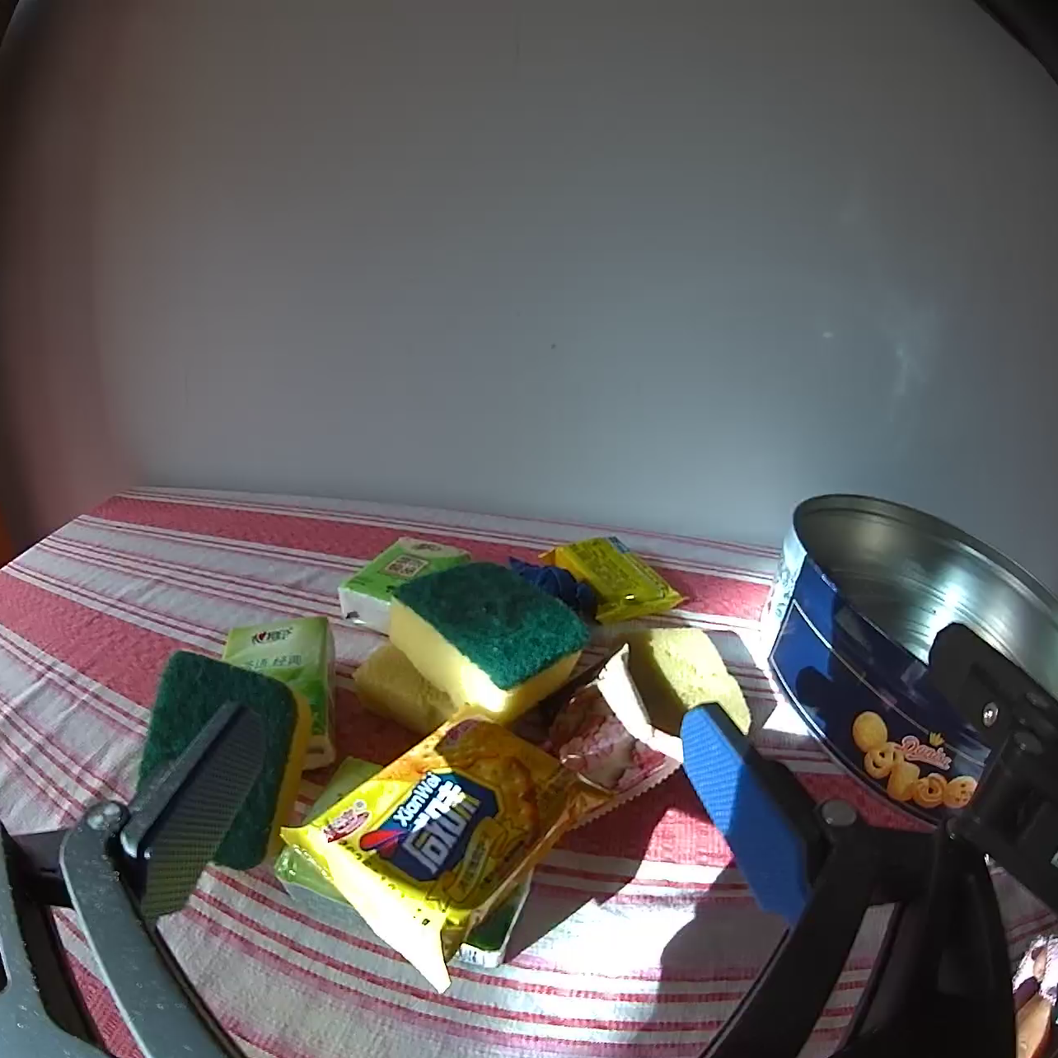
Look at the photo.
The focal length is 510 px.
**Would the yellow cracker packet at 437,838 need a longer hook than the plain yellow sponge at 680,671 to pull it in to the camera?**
no

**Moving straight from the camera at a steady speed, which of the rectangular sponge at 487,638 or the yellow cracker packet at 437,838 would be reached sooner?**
the yellow cracker packet

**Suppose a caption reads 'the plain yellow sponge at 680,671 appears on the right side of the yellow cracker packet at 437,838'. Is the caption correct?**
yes

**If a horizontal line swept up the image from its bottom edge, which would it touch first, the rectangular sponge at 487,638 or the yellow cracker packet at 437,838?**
the yellow cracker packet

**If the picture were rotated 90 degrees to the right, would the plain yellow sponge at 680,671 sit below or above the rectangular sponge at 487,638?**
below

